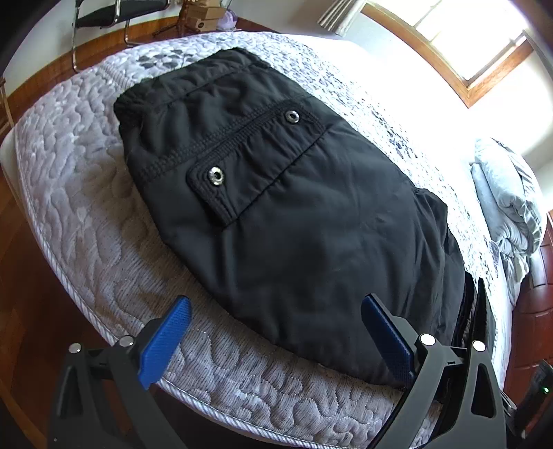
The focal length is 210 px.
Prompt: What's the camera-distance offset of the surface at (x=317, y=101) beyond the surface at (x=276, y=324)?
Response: 5.6 cm

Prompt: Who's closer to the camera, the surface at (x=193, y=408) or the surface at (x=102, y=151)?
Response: the surface at (x=193, y=408)

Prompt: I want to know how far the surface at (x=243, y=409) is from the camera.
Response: 12.3 cm

